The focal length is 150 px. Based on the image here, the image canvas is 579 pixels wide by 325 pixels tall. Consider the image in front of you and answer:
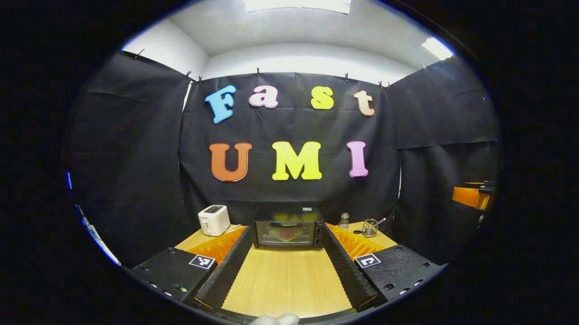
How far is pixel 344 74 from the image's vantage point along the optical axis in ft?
3.66

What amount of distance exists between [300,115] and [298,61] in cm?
74.7

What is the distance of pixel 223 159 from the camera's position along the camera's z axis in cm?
90.8

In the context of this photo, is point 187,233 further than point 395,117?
No

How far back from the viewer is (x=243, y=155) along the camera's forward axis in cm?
93.3

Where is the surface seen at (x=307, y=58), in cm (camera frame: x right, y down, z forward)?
(19.1, -123.6, 107.3)

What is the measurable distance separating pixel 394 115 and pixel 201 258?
4.440ft

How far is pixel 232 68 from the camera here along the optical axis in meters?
0.99

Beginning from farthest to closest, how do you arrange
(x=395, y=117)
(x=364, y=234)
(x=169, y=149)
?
(x=395, y=117) → (x=169, y=149) → (x=364, y=234)

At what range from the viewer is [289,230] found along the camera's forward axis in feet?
1.90

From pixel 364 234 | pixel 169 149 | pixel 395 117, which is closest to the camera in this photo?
pixel 364 234

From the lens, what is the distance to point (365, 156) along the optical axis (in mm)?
943

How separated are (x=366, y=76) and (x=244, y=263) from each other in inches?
74.35

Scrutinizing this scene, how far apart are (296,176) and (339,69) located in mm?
1330

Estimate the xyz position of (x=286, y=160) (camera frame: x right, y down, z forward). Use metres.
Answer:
(-0.016, -0.044, 0.955)

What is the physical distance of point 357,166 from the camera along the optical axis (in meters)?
0.94

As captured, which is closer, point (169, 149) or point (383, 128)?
point (169, 149)

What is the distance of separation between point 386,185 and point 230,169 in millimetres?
1134

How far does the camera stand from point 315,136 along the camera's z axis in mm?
998

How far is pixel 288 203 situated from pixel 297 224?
36.9 centimetres

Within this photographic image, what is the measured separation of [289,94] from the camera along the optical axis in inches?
39.05

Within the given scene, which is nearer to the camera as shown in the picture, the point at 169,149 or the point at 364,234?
the point at 364,234

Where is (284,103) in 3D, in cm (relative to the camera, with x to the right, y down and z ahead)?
(-3.2, -53.4, 98.7)
